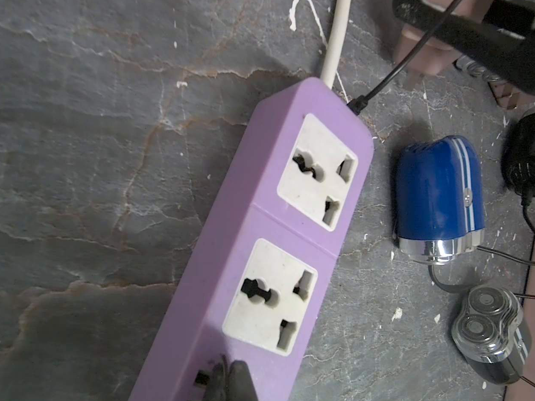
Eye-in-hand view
- How broad is the black twin-head rotary shaver?
- 60 millimeters
